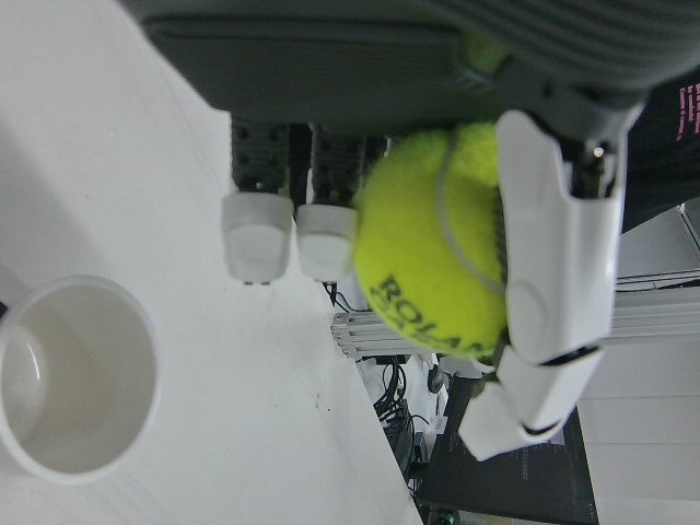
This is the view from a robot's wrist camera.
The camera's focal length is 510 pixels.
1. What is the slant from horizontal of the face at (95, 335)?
roughly 88 deg
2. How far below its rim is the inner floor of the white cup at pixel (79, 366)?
roughly 0.080 m
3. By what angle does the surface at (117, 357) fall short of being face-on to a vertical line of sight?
roughly 89 deg
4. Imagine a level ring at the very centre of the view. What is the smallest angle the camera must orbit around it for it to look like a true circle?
roughly 68 deg
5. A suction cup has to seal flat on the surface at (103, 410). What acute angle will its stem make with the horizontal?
roughly 0 deg
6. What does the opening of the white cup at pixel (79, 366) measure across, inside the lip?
roughly 0.083 m
